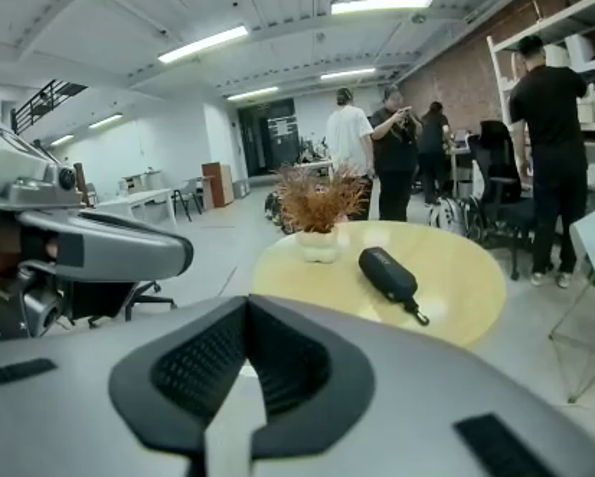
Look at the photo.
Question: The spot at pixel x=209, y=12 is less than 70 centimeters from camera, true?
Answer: No.

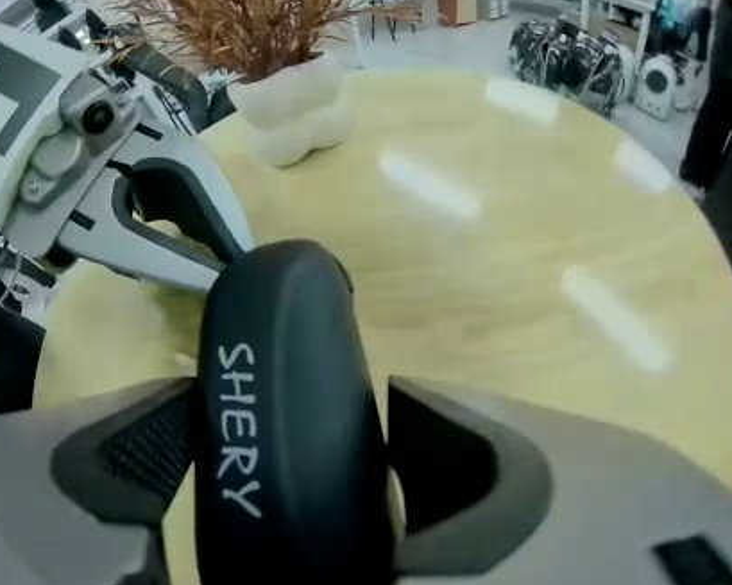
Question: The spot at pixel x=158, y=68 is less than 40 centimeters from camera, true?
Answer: No.

